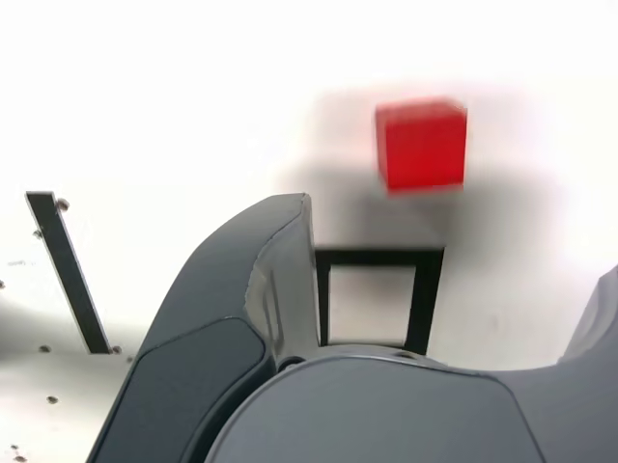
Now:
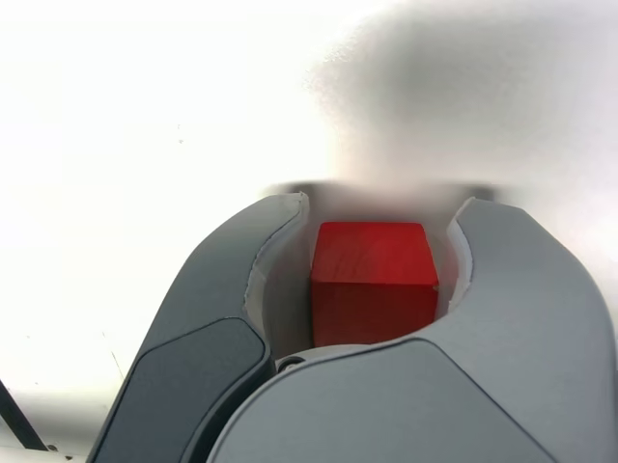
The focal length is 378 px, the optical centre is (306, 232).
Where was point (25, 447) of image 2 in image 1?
[91, 351]
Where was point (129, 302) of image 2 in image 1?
[216, 183]
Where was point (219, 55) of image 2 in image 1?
out of view
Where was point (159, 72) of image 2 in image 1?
out of view
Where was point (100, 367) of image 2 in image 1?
[178, 254]
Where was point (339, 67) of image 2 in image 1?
out of view
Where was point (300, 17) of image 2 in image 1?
out of view
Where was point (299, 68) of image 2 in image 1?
out of view
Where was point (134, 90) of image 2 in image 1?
out of view
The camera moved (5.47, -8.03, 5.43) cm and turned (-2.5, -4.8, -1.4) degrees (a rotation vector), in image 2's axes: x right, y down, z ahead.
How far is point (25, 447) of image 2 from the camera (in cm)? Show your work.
Match in image 1: (91, 351)
Lens distortion: small
Without the rotation = (91, 351) rotated by (2.5, 4.8, 1.4) degrees = (131, 324)
Disparity in y = 324 - 447 = -123 px
Pixels from centre = 324 - 232 = 92 px
Depth = (focal length * move down - pixels from centre * move ahead) / disparity = (378 * (-8.03) - 92 * 5.43) / (-123) = (-3035.34 - 499.56) / (-123) = -3534.9 / (-123) = 28.7 cm
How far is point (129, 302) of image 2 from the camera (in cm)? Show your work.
Match in image 1: (216, 183)
Lens distortion: small
Without the rotation = (216, 183) rotated by (2.5, 4.8, 1.4) degrees = (250, 165)
Disparity in y = 165 - 302 = -137 px
Pixels from centre = 165 - 232 = -67 px
Depth = (focal length * move down - pixels from centre * move ahead) / disparity = (378 * (-8.03) - (-67) * 5.43) / (-137) = (-3035.34 - (-363.81)) / (-137) = -2671.53 / (-137) = 19.5 cm
